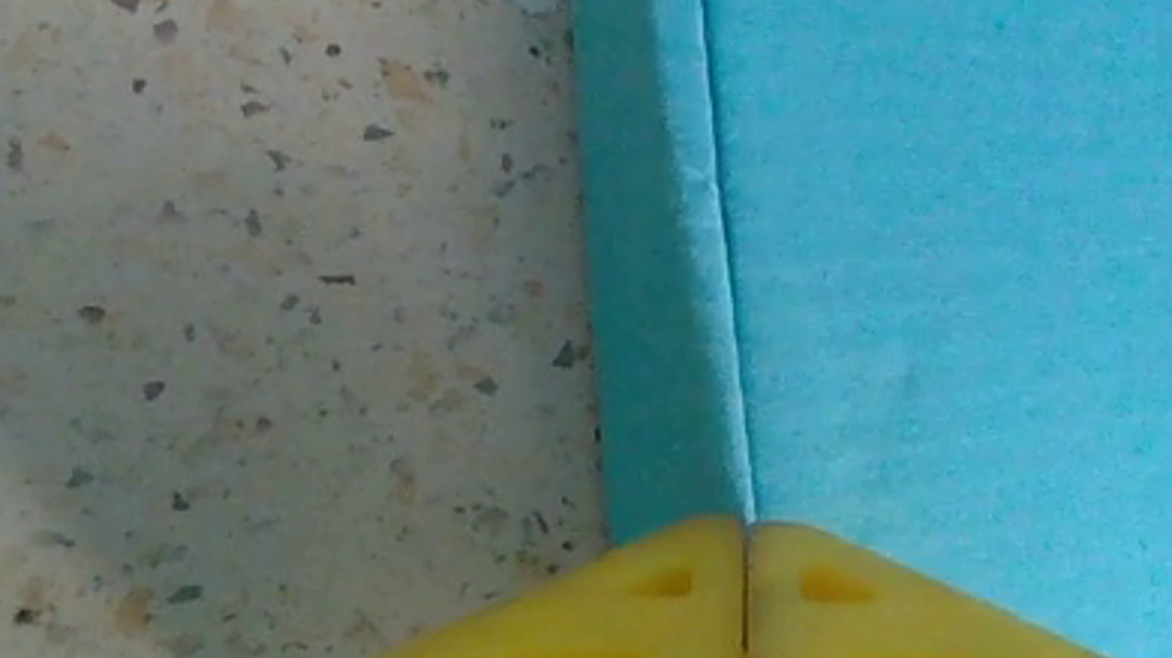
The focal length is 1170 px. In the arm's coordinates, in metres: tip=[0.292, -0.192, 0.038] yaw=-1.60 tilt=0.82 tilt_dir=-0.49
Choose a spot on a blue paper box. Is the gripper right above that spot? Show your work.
Blue paper box: pixel (1140, 217)
Spot straight below the gripper: (623, 561)
Offset right in the image ≈ 0.052 m
Offset up in the image ≈ 0.037 m
Image right, in the arm's axes = (cos(yaw), sin(yaw)) = (cos(-1.60), sin(-1.60)) = (-0.029, -1.000)
Image up, in the arm's axes = (-sin(yaw), cos(yaw)) = (1.000, -0.029)
Move = offset right × image right + offset up × image up = 0.052 × (-0.029, -1.000) + 0.037 × (1.000, -0.029) = (0.035, -0.053) m
Target = tip + move = (0.292, -0.192) + (0.035, -0.053) = (0.327, -0.245) m
Distance to move = √(0.035² + (-0.053)²) = 0.064 m
Lined up (within 0.02 m)? 0.064 ≥ 0.02, so no
